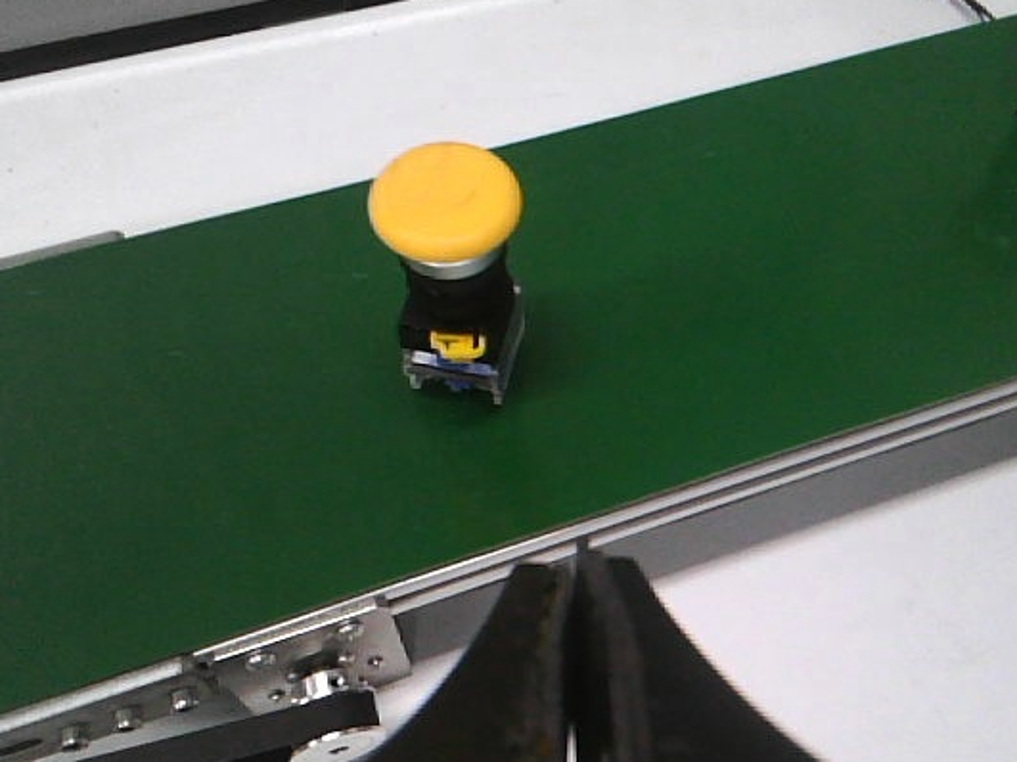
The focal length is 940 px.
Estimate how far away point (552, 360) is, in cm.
30.0
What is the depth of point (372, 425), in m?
0.288
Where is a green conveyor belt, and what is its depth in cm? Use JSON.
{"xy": [772, 267], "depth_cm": 32.0}
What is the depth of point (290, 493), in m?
0.276
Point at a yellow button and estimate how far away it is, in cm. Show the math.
Location: (445, 201)
Edges: (368, 201), (521, 201)
Span in pixels = 521 - 368 = 153 px
True span ≈ 3.7 cm
Distance from the camera = focal length · true span / span in pixels = 940 · 3.7 / 153 = 22.7 cm
